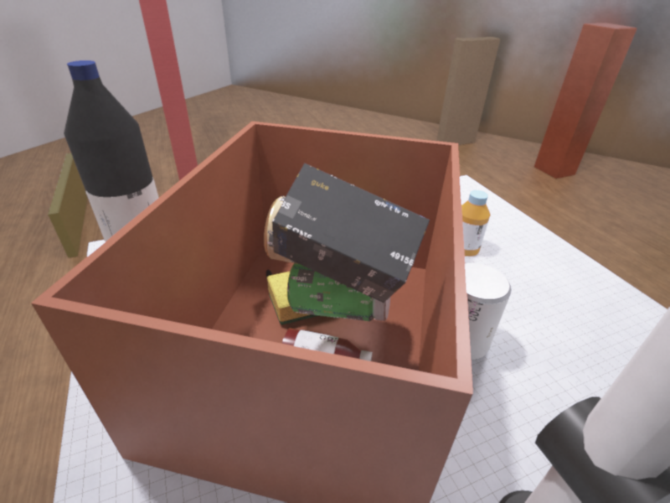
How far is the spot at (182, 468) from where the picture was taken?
388 mm
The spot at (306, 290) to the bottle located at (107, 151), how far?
304 mm
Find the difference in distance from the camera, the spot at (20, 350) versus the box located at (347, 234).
963 mm
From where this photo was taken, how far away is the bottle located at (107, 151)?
495 mm
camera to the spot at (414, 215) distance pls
347 mm
